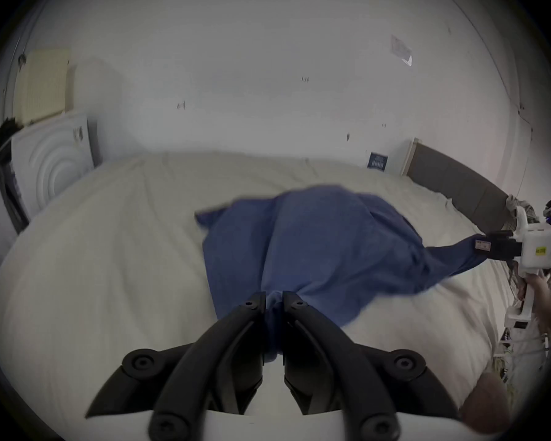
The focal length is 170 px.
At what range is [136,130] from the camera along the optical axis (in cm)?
70.2

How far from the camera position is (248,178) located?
1.816 feet

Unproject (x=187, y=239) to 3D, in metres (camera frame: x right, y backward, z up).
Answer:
(-0.160, -0.293, -0.036)

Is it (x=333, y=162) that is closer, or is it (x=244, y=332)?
(x=244, y=332)

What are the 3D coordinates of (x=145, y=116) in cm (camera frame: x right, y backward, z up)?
(-71.3, -67.4, 57.2)

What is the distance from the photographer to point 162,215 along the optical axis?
1.099ft

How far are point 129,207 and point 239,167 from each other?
0.423 metres

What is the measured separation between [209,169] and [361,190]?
584 millimetres

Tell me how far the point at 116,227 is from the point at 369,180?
98.1 centimetres

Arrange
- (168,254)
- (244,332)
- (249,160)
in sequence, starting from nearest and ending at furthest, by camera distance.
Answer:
(244,332)
(168,254)
(249,160)

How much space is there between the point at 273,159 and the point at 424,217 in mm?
725

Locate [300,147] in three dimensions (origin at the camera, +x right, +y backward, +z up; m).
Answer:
(0.148, -0.952, 0.423)

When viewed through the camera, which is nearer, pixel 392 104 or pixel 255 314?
pixel 255 314

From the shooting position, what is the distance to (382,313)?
22.1 centimetres

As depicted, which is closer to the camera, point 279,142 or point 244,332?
point 244,332

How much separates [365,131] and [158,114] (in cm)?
123.6

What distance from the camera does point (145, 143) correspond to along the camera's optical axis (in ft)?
2.494

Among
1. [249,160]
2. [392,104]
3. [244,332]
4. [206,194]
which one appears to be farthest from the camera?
[392,104]

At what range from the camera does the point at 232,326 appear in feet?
0.229

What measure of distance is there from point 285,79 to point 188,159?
640 mm

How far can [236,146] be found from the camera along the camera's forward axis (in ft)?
2.908

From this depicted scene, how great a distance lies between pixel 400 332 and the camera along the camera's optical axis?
193mm

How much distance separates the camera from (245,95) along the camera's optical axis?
73.6 centimetres
